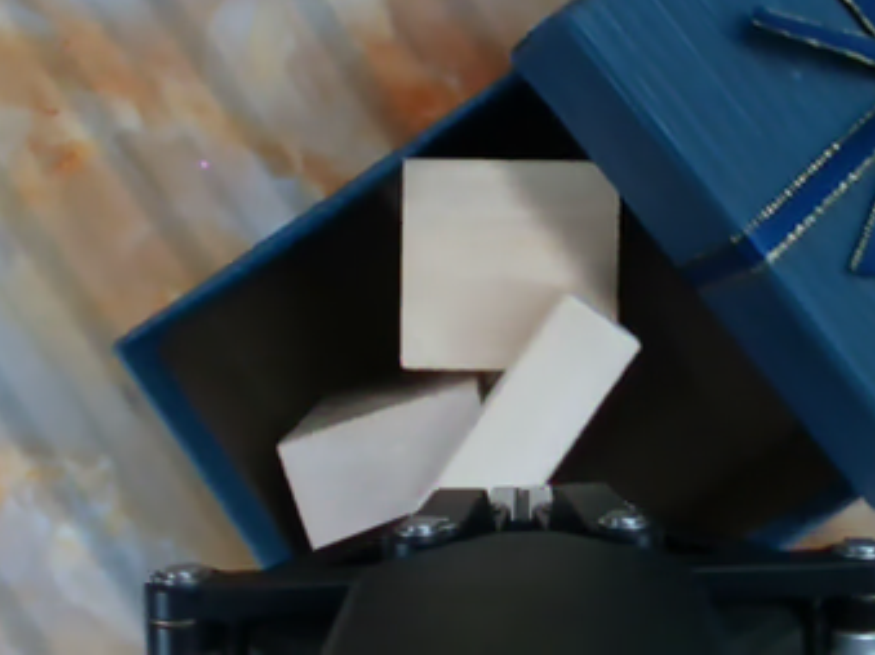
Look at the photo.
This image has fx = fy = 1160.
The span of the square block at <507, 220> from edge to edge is 0.059 metres.
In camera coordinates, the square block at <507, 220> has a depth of 0.321 metres.
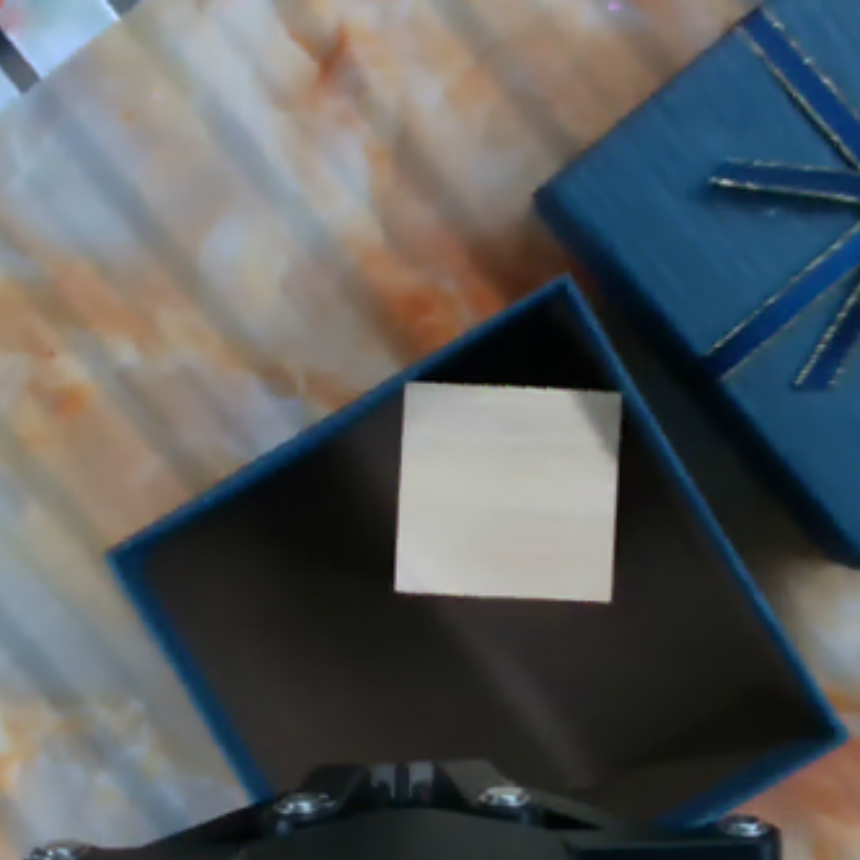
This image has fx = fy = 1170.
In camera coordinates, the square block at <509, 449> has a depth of 0.318 metres.
